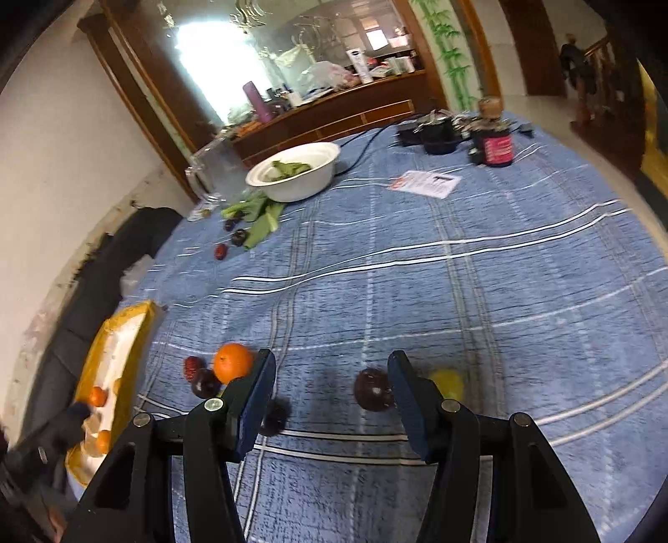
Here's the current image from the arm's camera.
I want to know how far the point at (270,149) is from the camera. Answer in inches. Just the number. 40.6
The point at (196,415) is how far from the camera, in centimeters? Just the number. 6.6
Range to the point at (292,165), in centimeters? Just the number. 37.5
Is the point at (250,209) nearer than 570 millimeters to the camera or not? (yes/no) yes
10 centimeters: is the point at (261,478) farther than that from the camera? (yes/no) yes
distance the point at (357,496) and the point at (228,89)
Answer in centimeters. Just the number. 159.1
